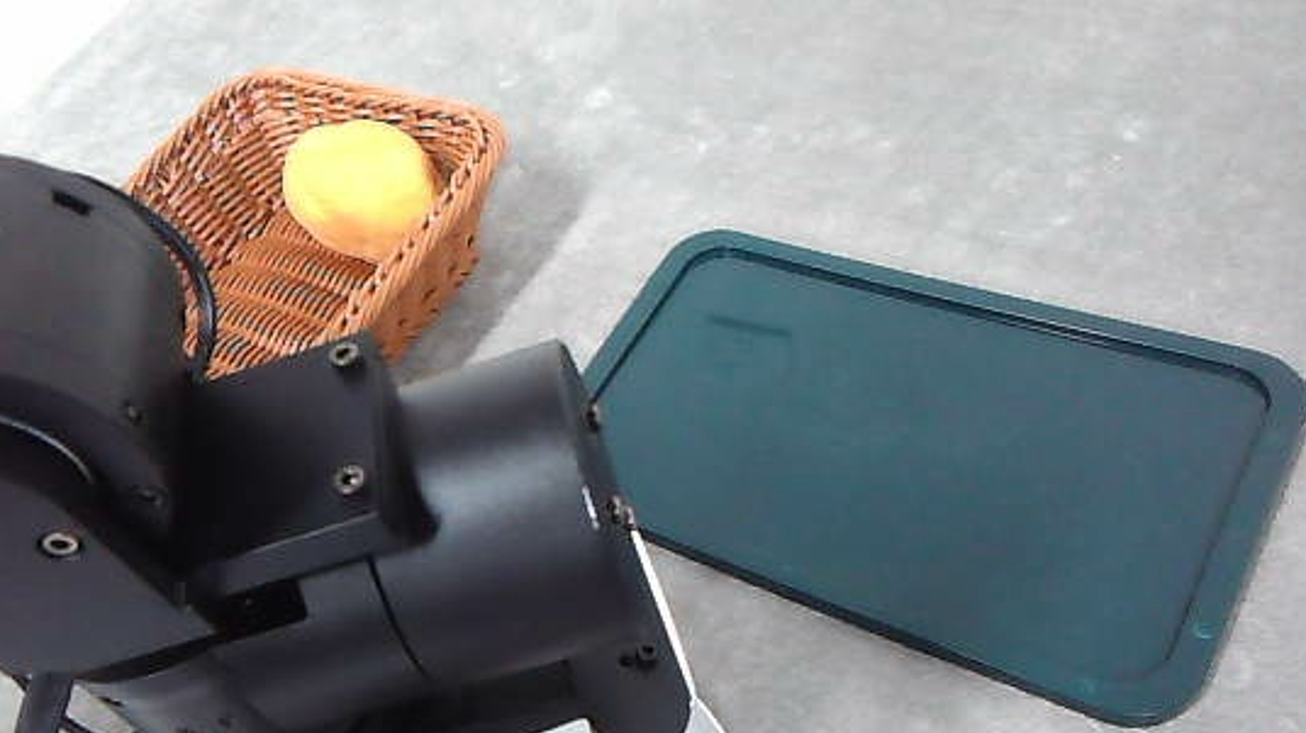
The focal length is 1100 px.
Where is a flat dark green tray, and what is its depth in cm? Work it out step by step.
Position in the image: (953, 463)
Edges: (617, 324), (1253, 563)
Apparent span = √((1253 − 617)² + (563 − 324)²) = 679 px
True span ≈ 26.8 cm
Depth = focal length × true span / apparent span = 1100 × 26.8 / 679 = 43.4 cm
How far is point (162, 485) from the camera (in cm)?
16.7
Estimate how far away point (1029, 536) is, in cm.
40.3
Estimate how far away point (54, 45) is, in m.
0.794
